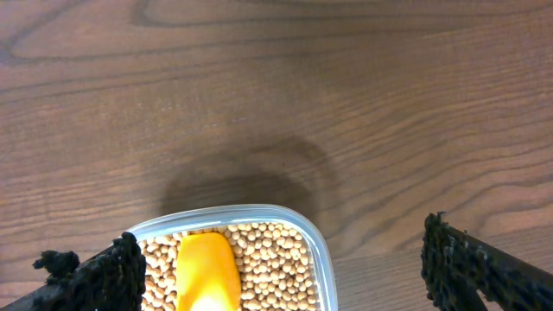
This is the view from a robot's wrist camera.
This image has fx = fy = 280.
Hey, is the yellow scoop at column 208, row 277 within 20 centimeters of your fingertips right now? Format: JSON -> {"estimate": true}
